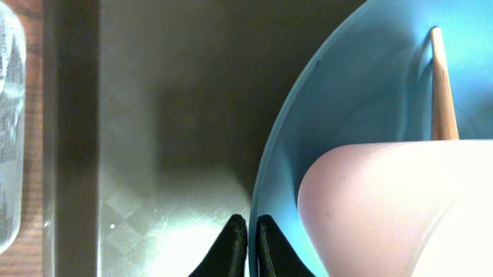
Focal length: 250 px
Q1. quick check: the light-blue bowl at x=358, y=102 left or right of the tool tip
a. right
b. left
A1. a

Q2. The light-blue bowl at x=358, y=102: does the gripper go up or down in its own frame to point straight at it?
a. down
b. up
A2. b

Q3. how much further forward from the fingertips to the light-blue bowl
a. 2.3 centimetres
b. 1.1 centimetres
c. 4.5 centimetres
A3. c

